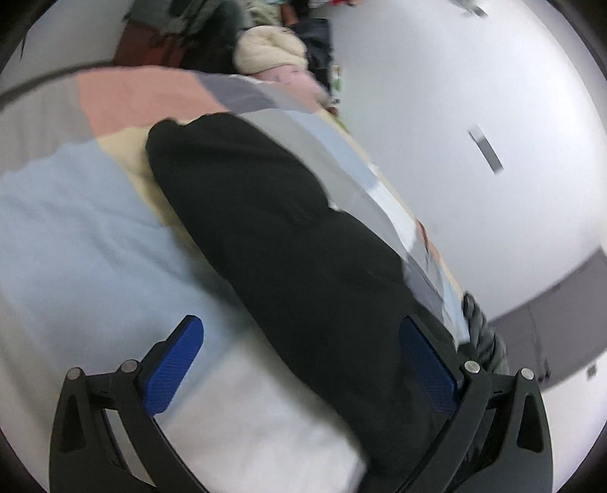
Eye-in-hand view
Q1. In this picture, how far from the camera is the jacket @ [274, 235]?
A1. The jacket @ [274, 235] sits about 6.6 inches away.

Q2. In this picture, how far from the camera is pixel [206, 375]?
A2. Pixel [206, 375] sits about 5.4 inches away.

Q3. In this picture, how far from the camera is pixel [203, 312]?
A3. Pixel [203, 312] sits about 6.3 inches away.

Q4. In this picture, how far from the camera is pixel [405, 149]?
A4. Pixel [405, 149] sits about 52.2 inches away.

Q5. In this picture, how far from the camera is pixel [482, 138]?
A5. Pixel [482, 138] sits about 40.6 inches away.

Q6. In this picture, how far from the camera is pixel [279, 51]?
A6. Pixel [279, 51] sits about 35.6 inches away.

